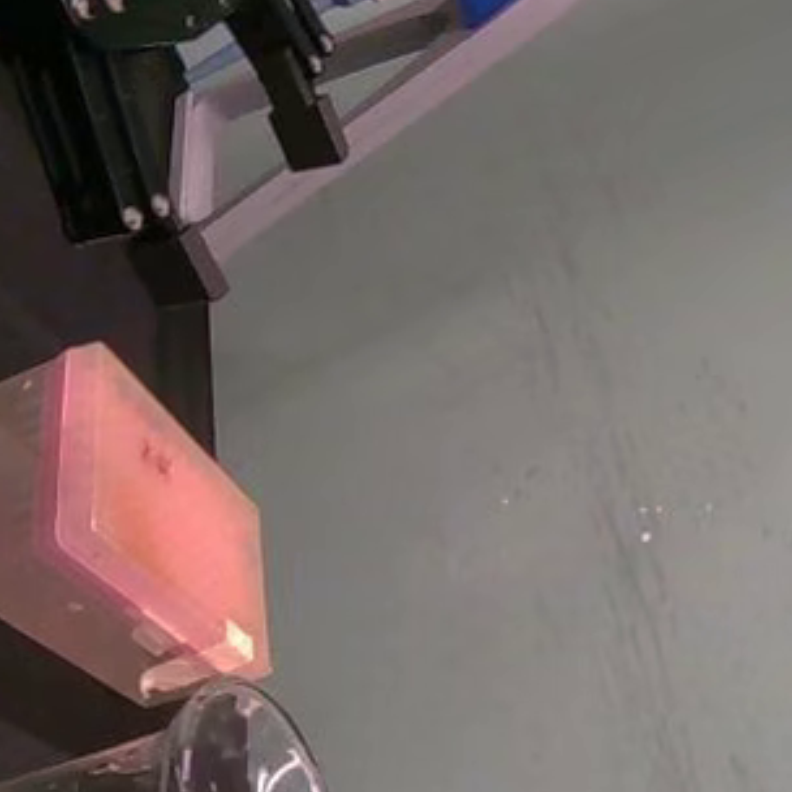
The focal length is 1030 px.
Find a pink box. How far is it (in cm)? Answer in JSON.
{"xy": [100, 535], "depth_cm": 31.7}
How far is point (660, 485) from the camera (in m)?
0.869
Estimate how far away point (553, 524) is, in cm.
88.1
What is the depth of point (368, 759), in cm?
83.3
